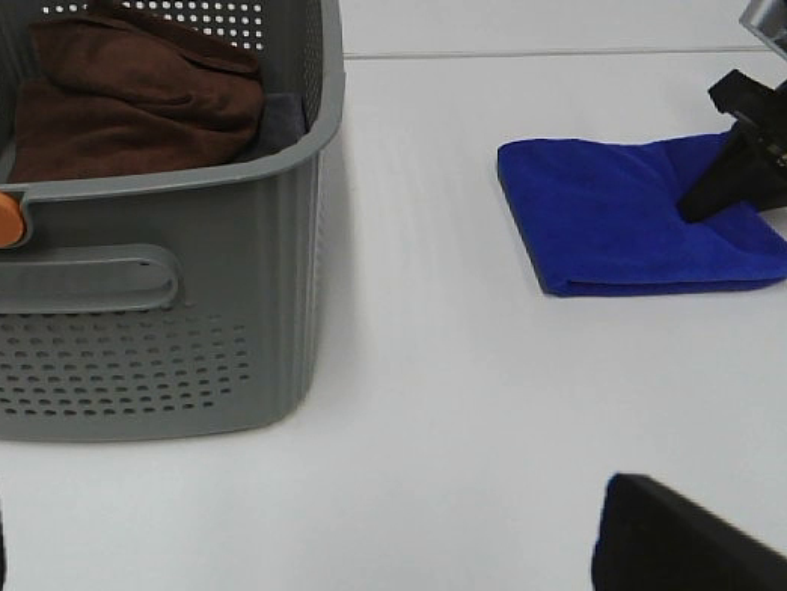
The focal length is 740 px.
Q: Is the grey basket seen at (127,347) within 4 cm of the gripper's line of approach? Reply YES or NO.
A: NO
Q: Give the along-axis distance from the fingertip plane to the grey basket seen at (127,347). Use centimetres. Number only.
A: 19.6
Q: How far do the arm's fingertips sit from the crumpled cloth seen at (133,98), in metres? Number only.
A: 0.430
